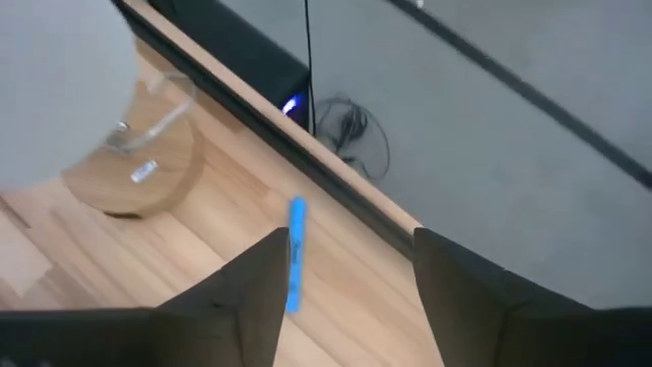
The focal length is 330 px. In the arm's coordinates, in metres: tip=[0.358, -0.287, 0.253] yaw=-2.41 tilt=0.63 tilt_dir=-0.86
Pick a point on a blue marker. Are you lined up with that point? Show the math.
Blue marker: at (297, 205)
Going straight down, the gripper lands at: (326, 266)
Offset right in the picture ≈ -0.033 m
Offset up in the picture ≈ 0.066 m
Picture right, in the arm's axes = (cos(yaw), sin(yaw)) = (cos(-2.41), sin(-2.41)) = (-0.744, -0.668)
Picture up, in the arm's axes = (-sin(yaw), cos(yaw)) = (0.668, -0.744)
Move = offset right × picture right + offset up × picture up = -0.033 × (-0.744, -0.668) + 0.066 × (0.668, -0.744) = (0.069, -0.027) m
Goal = tip + move = (0.358, -0.287) + (0.069, -0.027) = (0.427, -0.314) m
Distance to move = √(0.069² + (-0.027)²) = 0.074 m
Lined up (within 0.02 m)? 0.074 ≥ 0.02, so no
